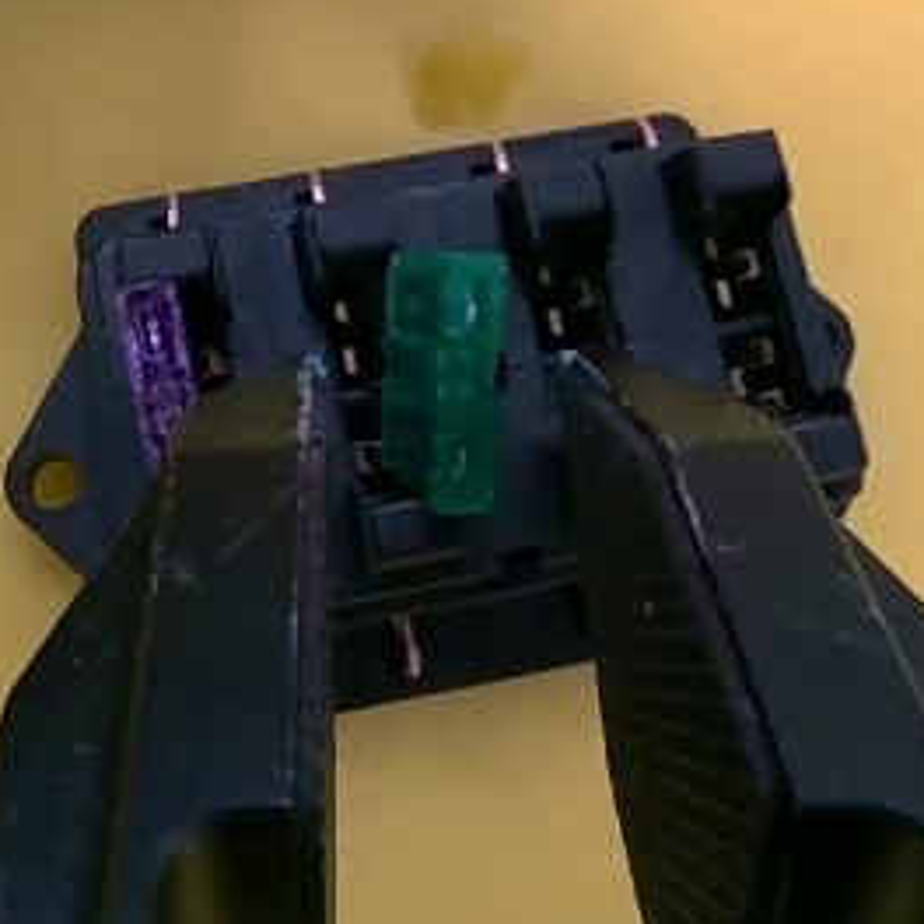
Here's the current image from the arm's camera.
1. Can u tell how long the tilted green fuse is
about 2.1 centimetres
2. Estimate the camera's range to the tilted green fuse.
about 10.9 centimetres
